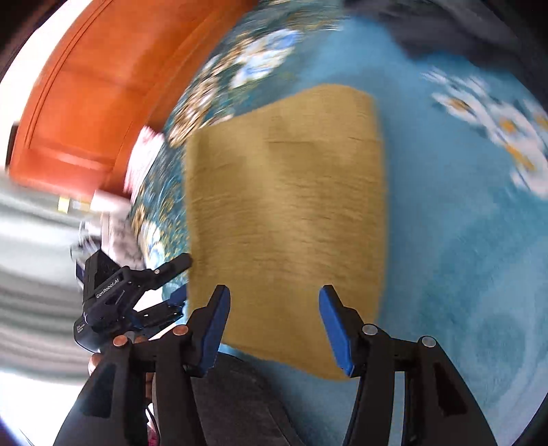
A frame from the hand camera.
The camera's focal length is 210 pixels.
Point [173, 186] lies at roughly 43.4 centimeters from the camera.
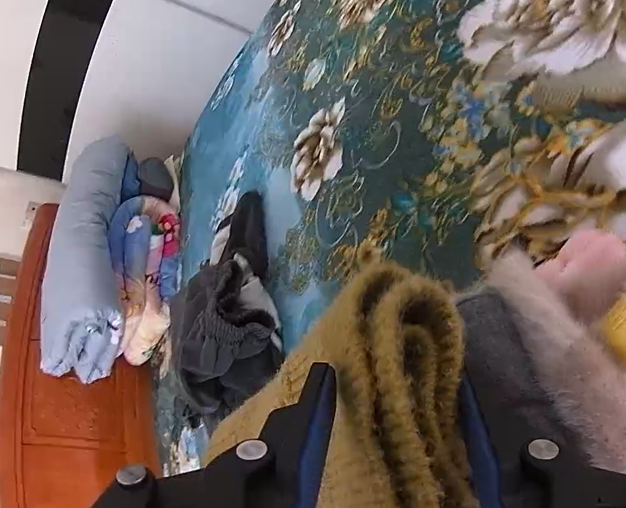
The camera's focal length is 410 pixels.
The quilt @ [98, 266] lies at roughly 105.8 centimeters from the camera.
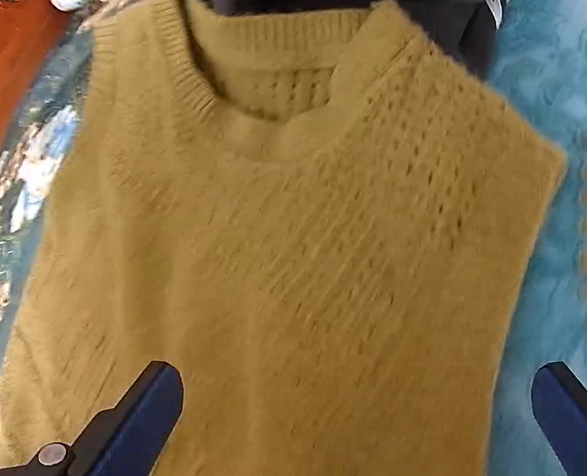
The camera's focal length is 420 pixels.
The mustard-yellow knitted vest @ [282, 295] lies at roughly 20.6 centimeters from the camera.
